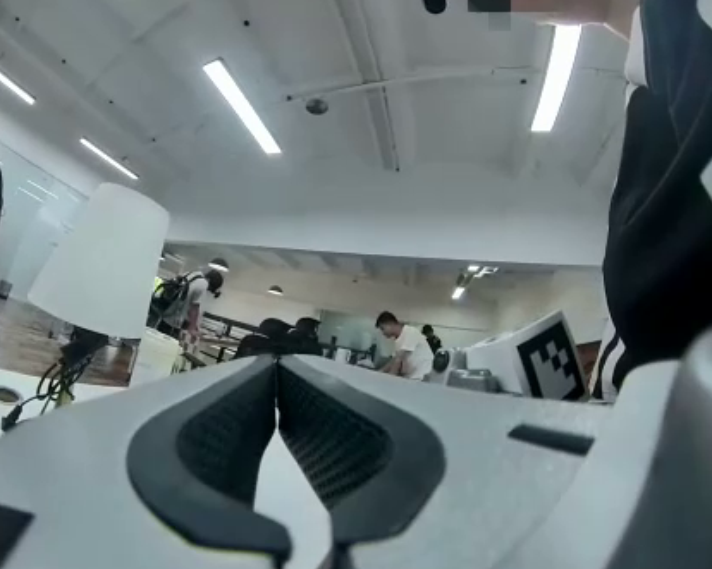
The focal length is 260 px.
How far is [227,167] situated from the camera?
4007 millimetres

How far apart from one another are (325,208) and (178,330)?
8.019 ft

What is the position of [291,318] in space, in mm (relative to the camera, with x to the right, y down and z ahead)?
(-1388, 787, 5673)

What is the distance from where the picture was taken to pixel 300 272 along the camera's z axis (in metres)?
5.796

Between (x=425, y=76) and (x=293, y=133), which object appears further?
(x=293, y=133)

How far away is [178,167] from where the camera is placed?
3.973m

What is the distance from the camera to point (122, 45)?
139.0 centimetres

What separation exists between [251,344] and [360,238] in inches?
82.41

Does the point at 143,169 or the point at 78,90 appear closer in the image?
the point at 78,90

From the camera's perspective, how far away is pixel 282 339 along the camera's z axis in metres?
1.888

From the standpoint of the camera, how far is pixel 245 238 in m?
3.713

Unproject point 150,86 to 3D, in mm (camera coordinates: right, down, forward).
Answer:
(-2595, -2611, 2074)

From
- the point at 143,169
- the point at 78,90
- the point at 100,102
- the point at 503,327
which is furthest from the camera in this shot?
the point at 503,327

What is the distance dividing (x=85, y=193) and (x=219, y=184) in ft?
8.986

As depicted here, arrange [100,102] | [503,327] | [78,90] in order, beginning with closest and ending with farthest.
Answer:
1. [78,90]
2. [100,102]
3. [503,327]

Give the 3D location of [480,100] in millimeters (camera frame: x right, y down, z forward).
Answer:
(1393, -1772, 2271)

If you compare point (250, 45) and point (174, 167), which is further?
point (174, 167)

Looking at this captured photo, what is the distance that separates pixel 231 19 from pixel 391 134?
2.088 m

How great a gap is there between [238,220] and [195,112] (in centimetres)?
183.4

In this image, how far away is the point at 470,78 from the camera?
80.09 inches

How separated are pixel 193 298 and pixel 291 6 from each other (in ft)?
9.593

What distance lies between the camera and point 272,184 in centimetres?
376.6

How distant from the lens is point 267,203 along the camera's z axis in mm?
3726
